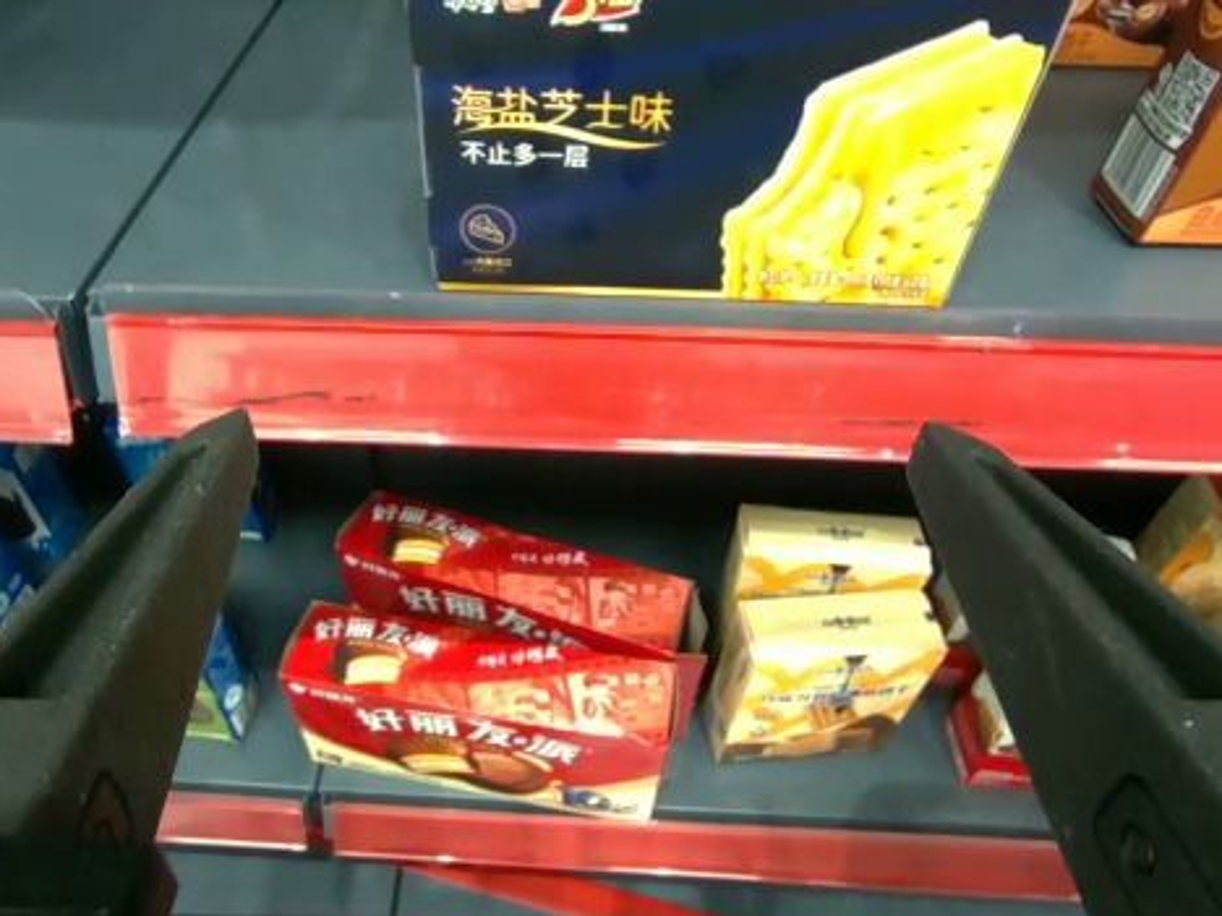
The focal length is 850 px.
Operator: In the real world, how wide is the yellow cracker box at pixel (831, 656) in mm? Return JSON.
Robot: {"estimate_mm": 134}
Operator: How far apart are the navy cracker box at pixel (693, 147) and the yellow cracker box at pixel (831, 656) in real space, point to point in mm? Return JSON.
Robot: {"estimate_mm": 363}
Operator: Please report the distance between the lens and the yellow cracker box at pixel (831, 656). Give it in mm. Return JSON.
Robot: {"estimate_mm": 504}
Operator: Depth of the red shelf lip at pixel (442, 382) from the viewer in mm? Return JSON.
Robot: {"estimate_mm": 276}
